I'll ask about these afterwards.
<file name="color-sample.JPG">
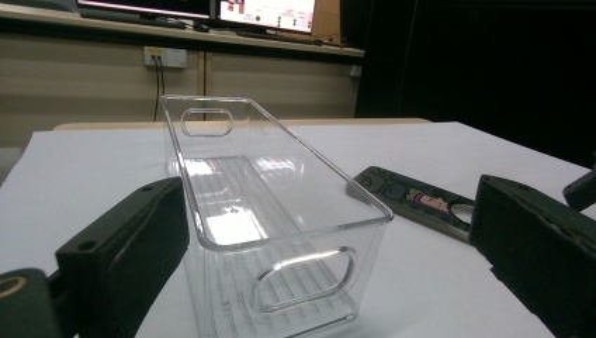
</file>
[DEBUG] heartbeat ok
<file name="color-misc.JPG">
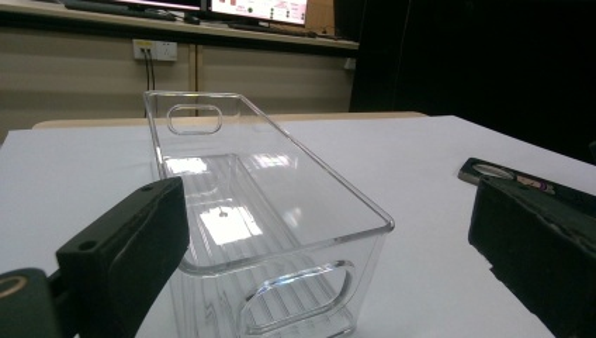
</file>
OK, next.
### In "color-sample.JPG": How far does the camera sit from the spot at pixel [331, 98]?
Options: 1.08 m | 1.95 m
1.95 m

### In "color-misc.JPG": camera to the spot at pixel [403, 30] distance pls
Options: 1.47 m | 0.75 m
1.47 m

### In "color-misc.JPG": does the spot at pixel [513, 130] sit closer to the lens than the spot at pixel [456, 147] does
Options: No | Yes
No

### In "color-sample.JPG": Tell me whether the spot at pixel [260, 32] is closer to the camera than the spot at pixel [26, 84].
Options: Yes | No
No

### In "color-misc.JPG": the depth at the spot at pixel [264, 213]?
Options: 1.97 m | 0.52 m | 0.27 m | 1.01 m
0.27 m

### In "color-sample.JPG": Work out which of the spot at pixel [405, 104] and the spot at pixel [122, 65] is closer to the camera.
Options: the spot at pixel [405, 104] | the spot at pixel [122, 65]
the spot at pixel [122, 65]

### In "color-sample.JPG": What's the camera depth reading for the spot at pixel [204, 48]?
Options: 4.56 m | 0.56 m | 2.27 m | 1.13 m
1.13 m

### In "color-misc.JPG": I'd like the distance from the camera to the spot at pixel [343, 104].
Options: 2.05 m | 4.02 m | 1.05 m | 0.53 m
2.05 m

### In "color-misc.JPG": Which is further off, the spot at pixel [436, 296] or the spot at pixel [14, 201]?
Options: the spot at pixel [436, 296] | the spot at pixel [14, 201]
the spot at pixel [14, 201]

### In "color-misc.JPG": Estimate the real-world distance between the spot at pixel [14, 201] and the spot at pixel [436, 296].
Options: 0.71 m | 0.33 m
0.33 m

